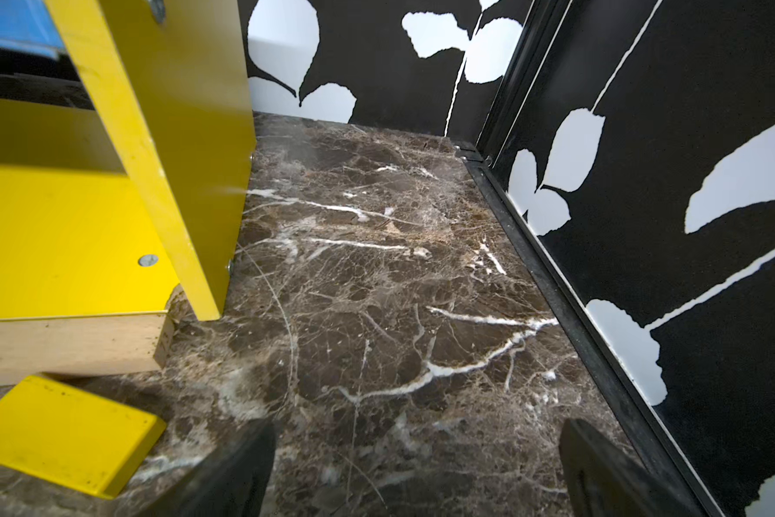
Distance between end-effector fingertips and the wooden block @ (102, 345)? Roughly is fine. Tell me briefly.
Answer: approx 16cm
